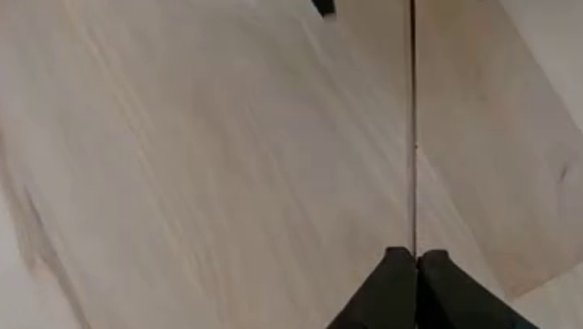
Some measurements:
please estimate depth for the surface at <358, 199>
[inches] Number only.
7.0
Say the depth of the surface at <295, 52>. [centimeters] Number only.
19.0
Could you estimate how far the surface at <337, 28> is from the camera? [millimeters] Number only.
187
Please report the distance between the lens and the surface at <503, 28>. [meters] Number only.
0.169
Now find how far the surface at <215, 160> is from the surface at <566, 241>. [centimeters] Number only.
12.5
